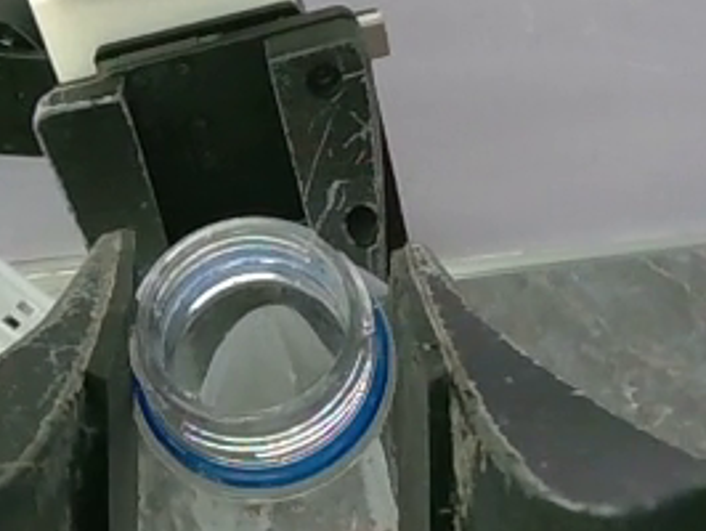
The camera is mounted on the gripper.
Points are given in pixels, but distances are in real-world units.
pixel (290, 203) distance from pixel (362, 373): 5in
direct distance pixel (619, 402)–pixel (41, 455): 25in
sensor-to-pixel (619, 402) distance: 26in
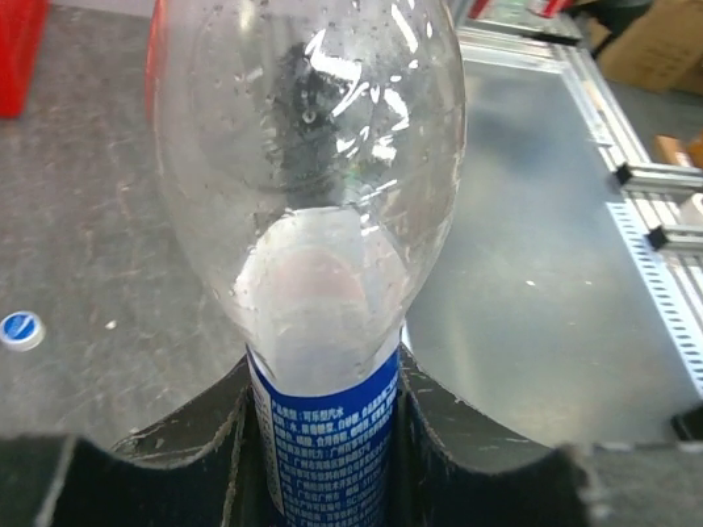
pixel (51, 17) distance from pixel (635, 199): 32in
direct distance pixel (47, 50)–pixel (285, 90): 27in
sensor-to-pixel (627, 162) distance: 30in
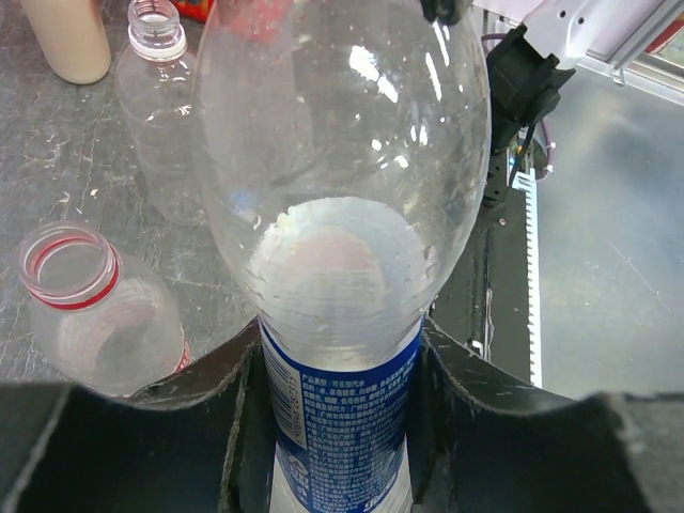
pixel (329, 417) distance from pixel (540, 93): 19in
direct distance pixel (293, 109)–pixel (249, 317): 13in
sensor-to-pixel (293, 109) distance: 3in
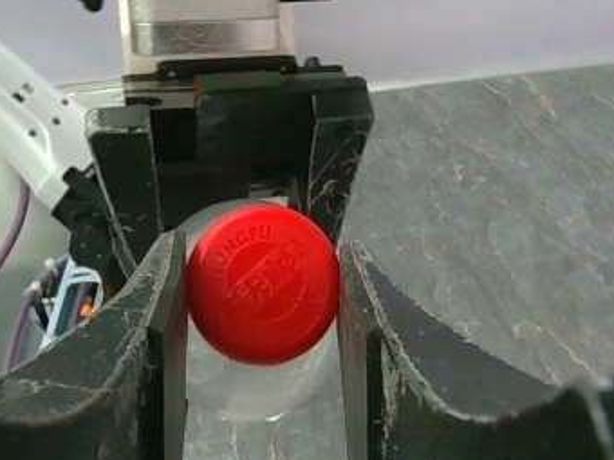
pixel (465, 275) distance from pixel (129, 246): 14in
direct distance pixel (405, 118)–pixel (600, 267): 9in
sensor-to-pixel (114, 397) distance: 3in
